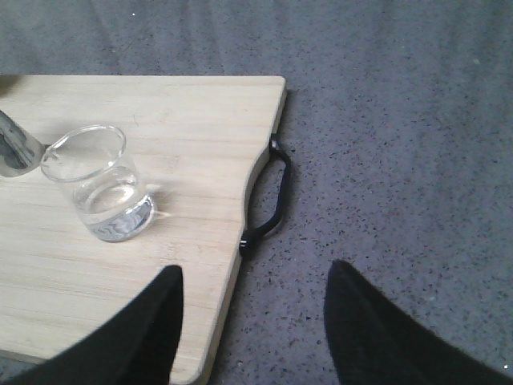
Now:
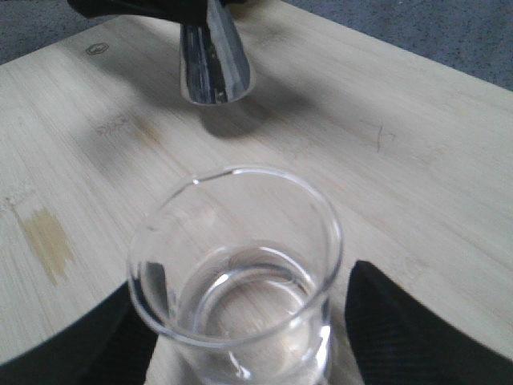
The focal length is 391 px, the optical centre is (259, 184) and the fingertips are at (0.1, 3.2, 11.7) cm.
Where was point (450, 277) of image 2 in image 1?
[190, 156]
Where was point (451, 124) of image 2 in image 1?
[167, 100]
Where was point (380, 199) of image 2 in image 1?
[148, 144]
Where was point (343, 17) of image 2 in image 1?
[82, 71]
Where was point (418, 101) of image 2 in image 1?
[146, 96]
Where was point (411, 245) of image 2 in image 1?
[169, 153]
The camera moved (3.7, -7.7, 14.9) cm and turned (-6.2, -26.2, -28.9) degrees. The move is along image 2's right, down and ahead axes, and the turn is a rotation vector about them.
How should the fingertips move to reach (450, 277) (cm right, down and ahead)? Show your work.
Match in image 1: (190, 156)
Lens distortion: small
Corrected for the turn = (190, 156) rotated by (6.2, 26.2, 28.9) degrees = (400, 127)
Shift in y = 127 - 277 = -150 px
Pixels from centre = 127 - 184 = -57 px
Depth = (focal length * move down - pixels from centre * move ahead) / shift = (391 * (-7.7) - (-57) * 14.9) / (-150) = (-3010.7 - (-849.3)) / (-150) = -2161.4 / (-150) = 14.4 cm
Right of the camera = (x - centre x) * depth / focal length = (450 - 259) * 14.4 / 391 = 7.0 cm
Down from the camera = (y - centre y) * depth / focal length = (277 - 184) * 14.4 / 391 = 3.4 cm
From the fingertips = (right, down, depth) - fingertips = (7.0, 3.4, 14.4) - (0.1, 3.2, 11.7) = (6.9, 0.2, 2.7) cm
Between the fingers? no
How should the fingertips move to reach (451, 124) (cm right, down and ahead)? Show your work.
Match in image 1: (167, 100)
Lens distortion: small
Corrected for the turn = (167, 100) rotated by (6.2, 26.2, 28.9) degrees = (409, 63)
Shift in y = 63 - 124 = -61 px
Pixels from centre = 63 - 184 = -121 px
Depth = (focal length * move down - pixels from centre * move ahead) / shift = (391 * (-7.7) - (-121) * 14.9) / (-61) = (-3010.7 - (-1802.9)) / (-61) = -1207.8 / (-61) = 19.8 cm
Right of the camera = (x - centre x) * depth / focal length = (451 - 259) * 19.8 / 391 = 9.7 cm
Down from the camera = (y - centre y) * depth / focal length = (124 - 184) * 19.8 / 391 = -3.0 cm
From the fingertips = (right, down, depth) - fingertips = (9.7, -3.0, 19.8) - (0.1, 3.2, 11.7) = (9.6, -6.2, 8.1) cm
Between the fingers? no
